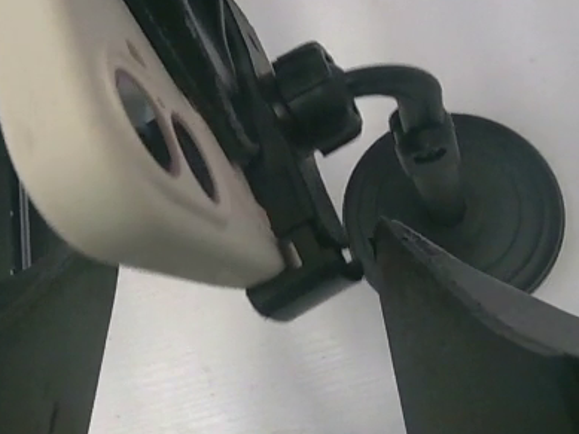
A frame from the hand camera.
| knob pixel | (316, 88) |
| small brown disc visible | NO |
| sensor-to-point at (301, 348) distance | 0.325 m |
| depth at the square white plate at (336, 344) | square white plate not visible |
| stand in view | YES |
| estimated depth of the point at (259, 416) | 0.319 m |
